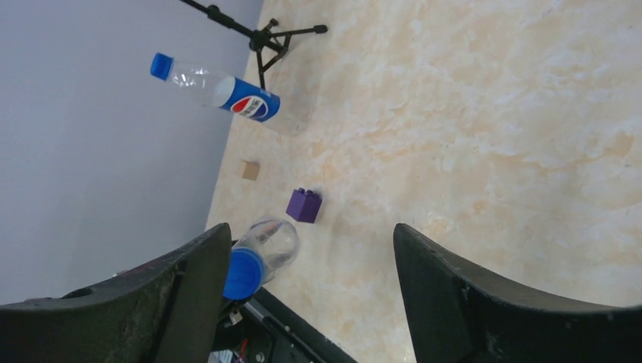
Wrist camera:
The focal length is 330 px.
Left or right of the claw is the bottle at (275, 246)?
left
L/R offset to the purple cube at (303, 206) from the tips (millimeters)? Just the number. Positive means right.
-20
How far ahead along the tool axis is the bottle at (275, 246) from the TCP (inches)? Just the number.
2.0
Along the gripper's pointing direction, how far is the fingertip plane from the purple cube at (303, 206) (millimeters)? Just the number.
193
